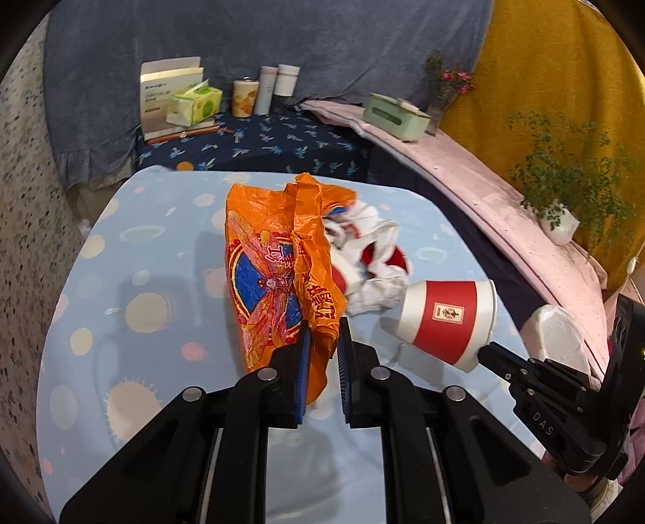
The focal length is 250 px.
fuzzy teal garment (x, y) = no fuzzy teal garment in this image
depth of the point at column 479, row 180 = 719 millimeters
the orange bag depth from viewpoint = 148 millimeters
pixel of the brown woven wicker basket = brown woven wicker basket not visible
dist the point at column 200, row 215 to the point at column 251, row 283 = 233 millimeters
